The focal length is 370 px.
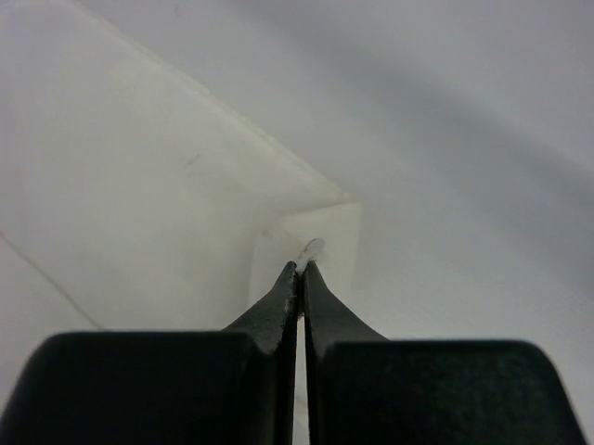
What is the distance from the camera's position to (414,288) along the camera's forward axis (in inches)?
8.94

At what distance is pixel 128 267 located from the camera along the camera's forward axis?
21.7 centimetres

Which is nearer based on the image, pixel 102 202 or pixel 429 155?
pixel 102 202

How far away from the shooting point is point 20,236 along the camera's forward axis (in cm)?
21.9

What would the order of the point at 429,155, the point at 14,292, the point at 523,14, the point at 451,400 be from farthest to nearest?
the point at 523,14
the point at 429,155
the point at 14,292
the point at 451,400

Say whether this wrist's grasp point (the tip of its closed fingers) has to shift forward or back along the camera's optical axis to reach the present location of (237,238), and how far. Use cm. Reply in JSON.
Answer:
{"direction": "forward", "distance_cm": 8.0}

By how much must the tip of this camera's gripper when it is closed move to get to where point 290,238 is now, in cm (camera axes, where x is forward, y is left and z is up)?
(8.2, 0.5, 0.9)

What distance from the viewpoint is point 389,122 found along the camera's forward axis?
275 millimetres

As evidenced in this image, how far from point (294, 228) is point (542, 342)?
0.551 feet

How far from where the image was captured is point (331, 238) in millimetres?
233

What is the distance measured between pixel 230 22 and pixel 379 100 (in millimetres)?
141

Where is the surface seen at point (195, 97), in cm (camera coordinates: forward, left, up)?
(26.9, 7.9, 9.4)

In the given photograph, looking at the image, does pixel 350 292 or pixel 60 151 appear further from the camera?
pixel 60 151

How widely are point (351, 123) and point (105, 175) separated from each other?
0.175 meters

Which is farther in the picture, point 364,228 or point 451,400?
point 364,228

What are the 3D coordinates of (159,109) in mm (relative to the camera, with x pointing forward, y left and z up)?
(262, 103, 83)

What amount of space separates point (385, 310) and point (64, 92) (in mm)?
271

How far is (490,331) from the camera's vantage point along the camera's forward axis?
0.724 ft

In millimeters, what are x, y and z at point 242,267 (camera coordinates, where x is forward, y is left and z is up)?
(223, 36, -27)

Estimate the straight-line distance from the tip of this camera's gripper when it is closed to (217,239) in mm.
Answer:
95

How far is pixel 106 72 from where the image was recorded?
0.271 metres

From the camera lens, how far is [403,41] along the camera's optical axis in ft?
1.017

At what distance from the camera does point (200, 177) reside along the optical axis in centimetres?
24.4

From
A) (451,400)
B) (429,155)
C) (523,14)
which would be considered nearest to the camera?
(451,400)

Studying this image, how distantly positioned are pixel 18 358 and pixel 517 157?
13.68 inches

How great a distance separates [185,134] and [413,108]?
0.173 metres

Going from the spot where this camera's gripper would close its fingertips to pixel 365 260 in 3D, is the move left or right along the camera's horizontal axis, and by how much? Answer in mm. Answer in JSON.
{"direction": "right", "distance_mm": 42}
